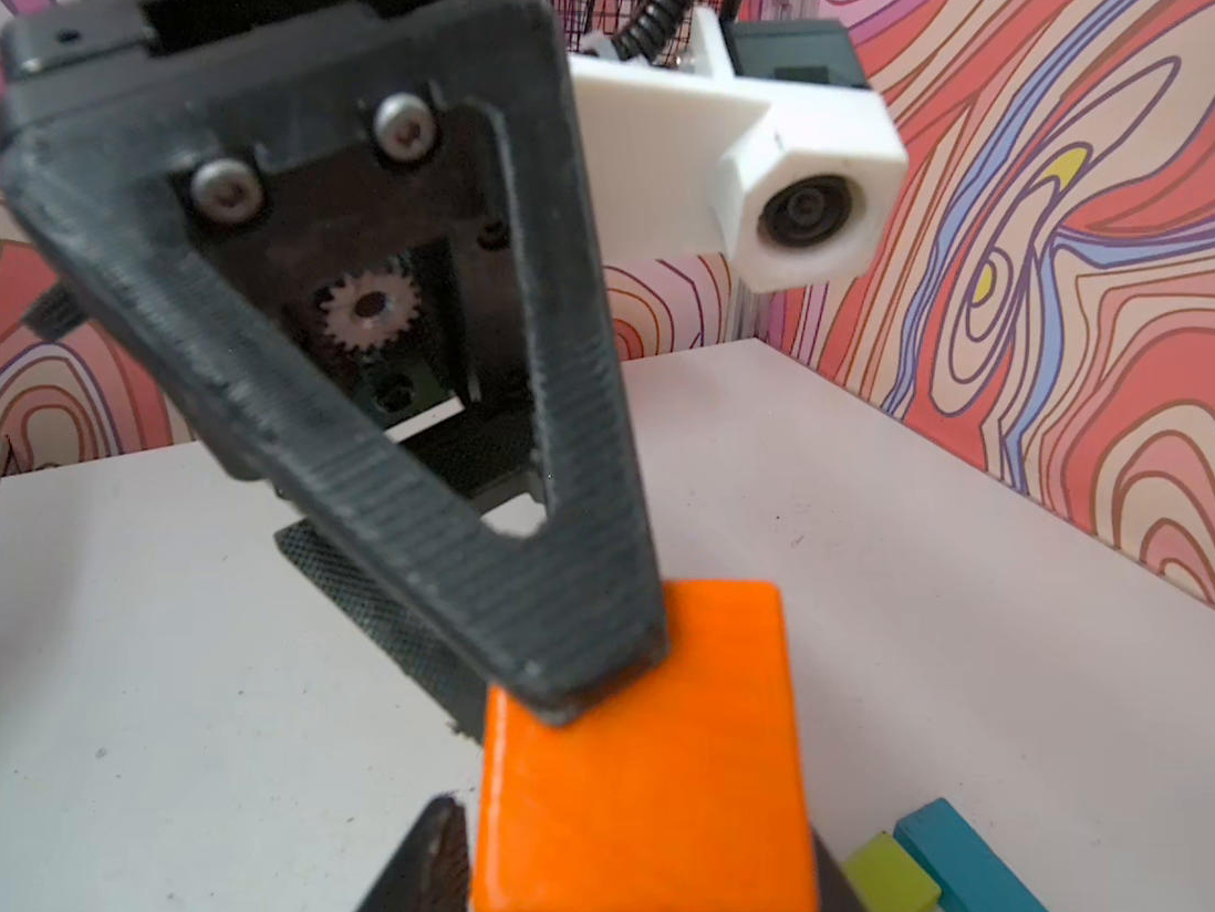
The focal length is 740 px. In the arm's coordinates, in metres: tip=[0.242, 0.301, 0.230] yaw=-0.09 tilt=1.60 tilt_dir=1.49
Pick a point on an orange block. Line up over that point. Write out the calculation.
Orange block: at (643, 770)
Going straight down, the gripper lands at: (622, 832)
Gap right in the image ≈ 0.000 m
Gap up in the image ≈ -0.011 m (as if seen from straight overhead; perspective puts the point's pixel above the landing spot)
Image right, in the arm's axes = (cos(yaw), sin(yaw)) = (cos(-0.09), sin(-0.09)) = (0.996, -0.090)
Image up, in the arm's axes = (-sin(yaw), cos(yaw)) = (0.090, 0.996)
Move = gap right × image right + gap up × image up = 0.000 × (0.996, -0.090) + (-0.011) × (0.090, 0.996) = (-0.001, -0.011) m
Target = tip + move = (0.242, 0.301) + (-0.001, -0.011) = (0.241, 0.290) m
Distance to move = √((-0.001)² + (-0.011)²) = 0.011 m
Lined up already (within 0.02 m)? 0.011 < 0.02, so yes
